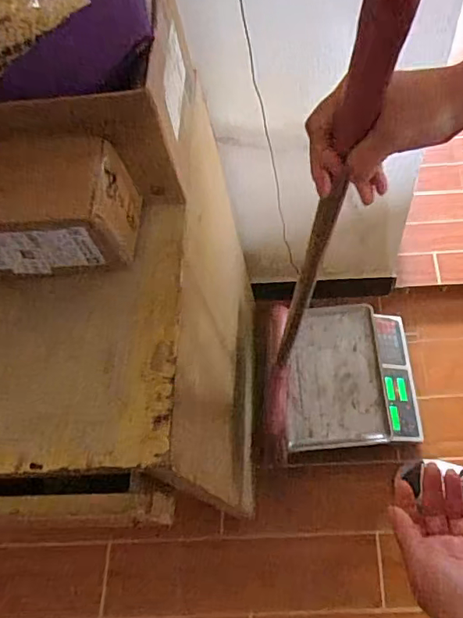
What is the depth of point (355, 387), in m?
1.200
